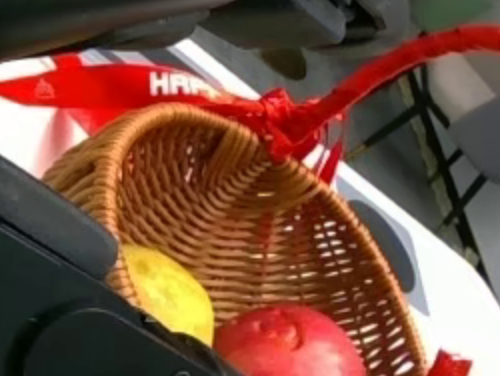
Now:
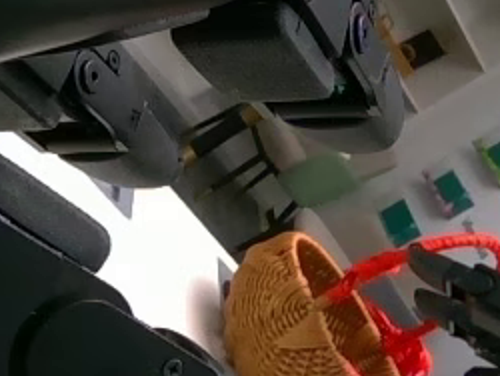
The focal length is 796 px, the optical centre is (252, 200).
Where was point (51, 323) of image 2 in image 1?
on the gripper
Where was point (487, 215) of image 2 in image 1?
out of view
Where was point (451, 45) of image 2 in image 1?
out of view
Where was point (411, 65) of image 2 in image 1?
out of view
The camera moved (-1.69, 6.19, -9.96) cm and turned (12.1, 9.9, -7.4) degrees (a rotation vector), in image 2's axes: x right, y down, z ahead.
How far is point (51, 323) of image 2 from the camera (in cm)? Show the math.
Same point in image 1: it moves with the camera, so can't triangulate
Estimated depth: about 9.8 cm
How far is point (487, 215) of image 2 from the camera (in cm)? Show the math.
Same point in image 1: out of view, so can't triangulate
Estimated depth: about 341.4 cm
